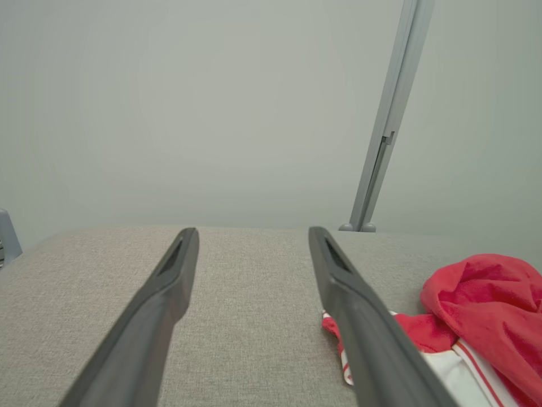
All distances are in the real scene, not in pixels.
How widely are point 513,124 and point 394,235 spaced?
536 millimetres

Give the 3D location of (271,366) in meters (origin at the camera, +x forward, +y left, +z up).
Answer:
(0.232, -0.001, -0.141)

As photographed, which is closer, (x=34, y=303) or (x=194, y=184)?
(x=34, y=303)

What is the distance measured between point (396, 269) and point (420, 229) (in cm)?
54.3

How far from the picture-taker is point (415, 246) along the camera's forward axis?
1.526 ft

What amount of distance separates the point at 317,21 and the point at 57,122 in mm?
633

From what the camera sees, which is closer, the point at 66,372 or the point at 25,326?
the point at 66,372

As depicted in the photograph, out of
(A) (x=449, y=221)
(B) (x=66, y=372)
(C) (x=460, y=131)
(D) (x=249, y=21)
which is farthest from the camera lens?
(A) (x=449, y=221)

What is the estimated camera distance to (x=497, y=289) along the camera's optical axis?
30.2 centimetres

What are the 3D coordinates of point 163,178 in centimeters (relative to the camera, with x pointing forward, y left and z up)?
(71.2, 27.9, 6.4)

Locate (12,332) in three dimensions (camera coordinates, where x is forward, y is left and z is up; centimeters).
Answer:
(24.1, 24.9, -12.3)

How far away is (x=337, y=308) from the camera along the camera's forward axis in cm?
7.8

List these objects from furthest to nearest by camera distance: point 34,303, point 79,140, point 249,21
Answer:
point 79,140, point 249,21, point 34,303

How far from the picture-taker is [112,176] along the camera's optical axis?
697mm

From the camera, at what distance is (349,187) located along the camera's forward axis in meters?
0.769

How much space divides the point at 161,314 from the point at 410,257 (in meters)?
0.430

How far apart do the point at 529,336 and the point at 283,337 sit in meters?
0.204

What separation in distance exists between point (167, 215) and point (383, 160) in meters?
0.603

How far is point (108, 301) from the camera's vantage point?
28.5 centimetres

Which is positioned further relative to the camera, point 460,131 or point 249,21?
point 460,131

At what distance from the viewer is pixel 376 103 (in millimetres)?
682

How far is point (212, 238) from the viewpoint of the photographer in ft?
1.420

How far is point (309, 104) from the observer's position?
67.0 cm
